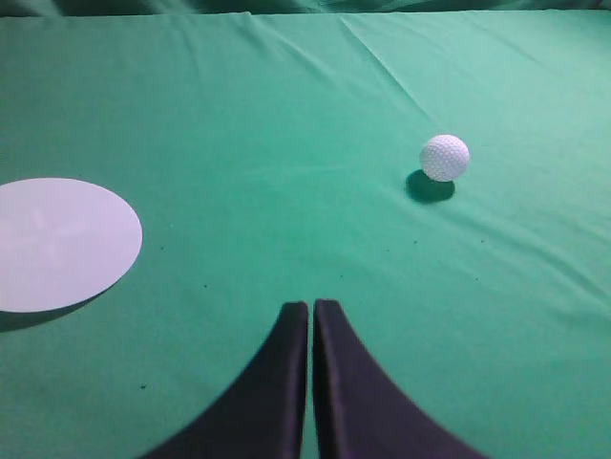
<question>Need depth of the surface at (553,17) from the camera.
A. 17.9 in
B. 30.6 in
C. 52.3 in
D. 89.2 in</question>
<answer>B. 30.6 in</answer>
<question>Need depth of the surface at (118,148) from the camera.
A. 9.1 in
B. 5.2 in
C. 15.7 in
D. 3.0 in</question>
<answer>C. 15.7 in</answer>
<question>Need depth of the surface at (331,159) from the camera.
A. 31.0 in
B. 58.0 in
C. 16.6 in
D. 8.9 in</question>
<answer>C. 16.6 in</answer>
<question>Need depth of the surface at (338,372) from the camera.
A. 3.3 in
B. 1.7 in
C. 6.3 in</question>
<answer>A. 3.3 in</answer>
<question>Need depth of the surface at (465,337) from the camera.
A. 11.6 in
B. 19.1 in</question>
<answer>A. 11.6 in</answer>
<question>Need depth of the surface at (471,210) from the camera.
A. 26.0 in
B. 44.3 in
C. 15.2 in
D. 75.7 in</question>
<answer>C. 15.2 in</answer>
